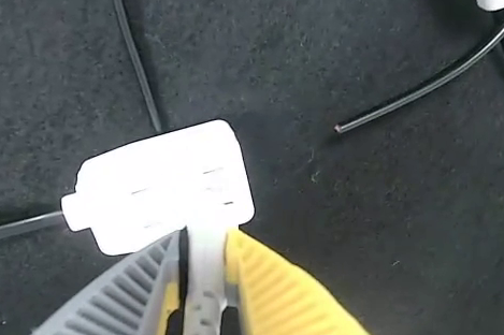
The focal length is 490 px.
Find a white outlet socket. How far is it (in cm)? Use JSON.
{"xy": [161, 187], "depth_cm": 14.9}
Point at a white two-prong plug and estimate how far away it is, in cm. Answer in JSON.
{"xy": [206, 294], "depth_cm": 12.5}
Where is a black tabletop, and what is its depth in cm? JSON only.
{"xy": [370, 272], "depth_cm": 20.6}
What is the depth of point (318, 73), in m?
0.17
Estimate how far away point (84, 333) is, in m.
0.09
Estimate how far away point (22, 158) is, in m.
0.16
